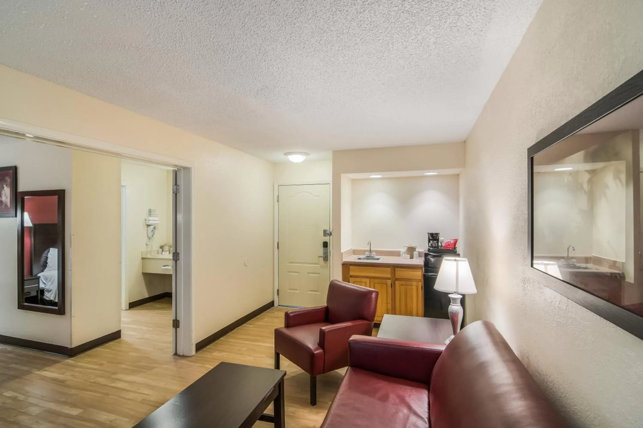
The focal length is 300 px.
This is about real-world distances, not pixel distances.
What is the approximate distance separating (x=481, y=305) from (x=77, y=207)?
14.2ft

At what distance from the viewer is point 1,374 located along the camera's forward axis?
9.30 ft

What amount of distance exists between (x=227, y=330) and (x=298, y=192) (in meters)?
2.32

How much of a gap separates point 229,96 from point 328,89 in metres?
0.77

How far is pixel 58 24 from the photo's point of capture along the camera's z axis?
57.8 inches

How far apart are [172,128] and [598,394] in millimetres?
3507

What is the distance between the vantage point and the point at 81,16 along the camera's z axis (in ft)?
4.60

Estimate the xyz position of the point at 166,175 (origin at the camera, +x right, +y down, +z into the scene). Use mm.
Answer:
(-3015, -746, 5848)

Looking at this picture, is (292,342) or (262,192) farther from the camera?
(262,192)

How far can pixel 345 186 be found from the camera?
439 cm

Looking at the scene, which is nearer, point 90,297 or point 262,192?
point 90,297

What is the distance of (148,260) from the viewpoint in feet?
17.3

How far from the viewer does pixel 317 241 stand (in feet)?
16.0

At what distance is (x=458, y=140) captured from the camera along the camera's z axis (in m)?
3.67

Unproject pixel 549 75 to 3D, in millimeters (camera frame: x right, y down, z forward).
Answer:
(906, -551, 1198)

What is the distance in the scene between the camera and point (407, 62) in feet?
5.94

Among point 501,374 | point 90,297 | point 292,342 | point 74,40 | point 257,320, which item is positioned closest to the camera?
point 501,374

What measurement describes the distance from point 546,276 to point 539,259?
0.28ft

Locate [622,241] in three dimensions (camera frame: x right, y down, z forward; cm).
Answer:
(72, 7, 72)

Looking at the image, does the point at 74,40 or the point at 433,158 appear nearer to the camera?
the point at 74,40

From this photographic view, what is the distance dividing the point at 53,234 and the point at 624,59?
15.3 ft

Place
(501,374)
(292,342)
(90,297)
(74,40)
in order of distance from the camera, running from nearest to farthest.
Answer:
(501,374)
(74,40)
(292,342)
(90,297)

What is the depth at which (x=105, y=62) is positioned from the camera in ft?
5.96
